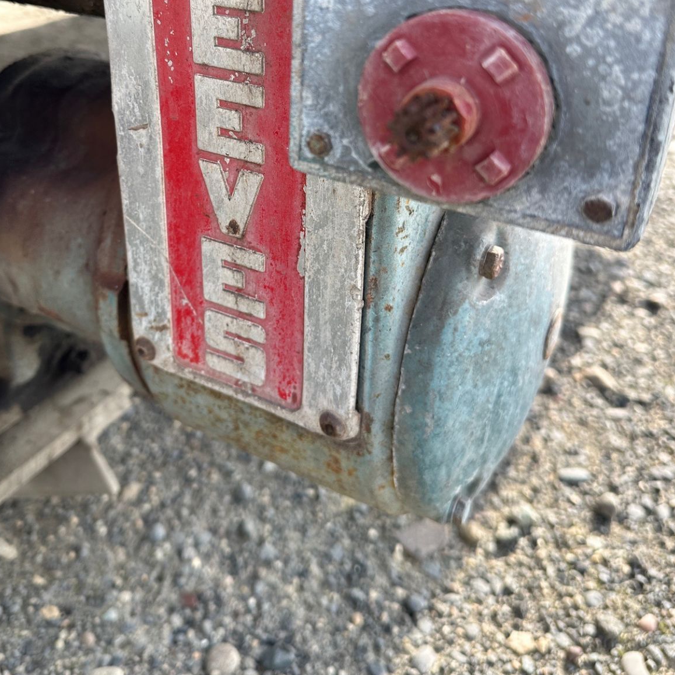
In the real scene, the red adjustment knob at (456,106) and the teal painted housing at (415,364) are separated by 8in, point to point.
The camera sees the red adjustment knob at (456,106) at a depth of 17in.
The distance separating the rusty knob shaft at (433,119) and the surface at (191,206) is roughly 8in.
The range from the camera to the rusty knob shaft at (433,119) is 17in.
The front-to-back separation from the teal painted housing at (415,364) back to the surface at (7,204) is 6in.
